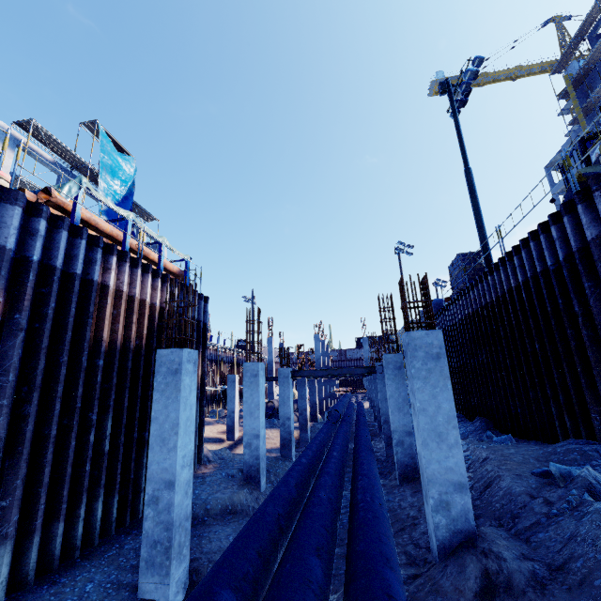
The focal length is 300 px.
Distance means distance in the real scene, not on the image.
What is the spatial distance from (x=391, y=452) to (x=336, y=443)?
17.4ft

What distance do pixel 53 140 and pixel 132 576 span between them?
24.7 meters

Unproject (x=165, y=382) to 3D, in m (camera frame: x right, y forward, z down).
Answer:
(-2.71, 6.05, 1.65)

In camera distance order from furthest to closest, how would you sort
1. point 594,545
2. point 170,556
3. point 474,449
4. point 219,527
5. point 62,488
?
point 474,449 > point 219,527 > point 62,488 > point 170,556 > point 594,545

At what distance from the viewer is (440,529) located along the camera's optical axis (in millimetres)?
4625

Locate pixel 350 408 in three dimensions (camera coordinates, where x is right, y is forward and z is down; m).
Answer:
(3.78, 22.61, 8.16)

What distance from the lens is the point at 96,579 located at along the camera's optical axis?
18.7 feet

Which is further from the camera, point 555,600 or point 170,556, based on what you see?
point 170,556

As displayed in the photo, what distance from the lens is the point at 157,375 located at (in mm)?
6125

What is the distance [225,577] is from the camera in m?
3.29

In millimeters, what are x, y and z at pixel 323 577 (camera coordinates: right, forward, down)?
(265, 3467, 3201)

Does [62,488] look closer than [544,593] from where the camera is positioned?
No

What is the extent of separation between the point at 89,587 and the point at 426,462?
256 inches

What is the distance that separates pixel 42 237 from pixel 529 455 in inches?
491

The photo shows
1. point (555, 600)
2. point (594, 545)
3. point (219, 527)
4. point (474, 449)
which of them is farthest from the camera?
point (474, 449)

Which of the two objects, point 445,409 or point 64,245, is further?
point 64,245

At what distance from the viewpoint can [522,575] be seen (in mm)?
3781

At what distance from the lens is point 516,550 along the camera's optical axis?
4.24 metres

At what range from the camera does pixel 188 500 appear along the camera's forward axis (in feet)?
19.2

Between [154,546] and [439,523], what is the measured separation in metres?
4.87

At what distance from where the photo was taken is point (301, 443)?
63.3ft

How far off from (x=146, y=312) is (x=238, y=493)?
20.3 feet

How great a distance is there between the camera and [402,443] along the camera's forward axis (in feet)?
30.9
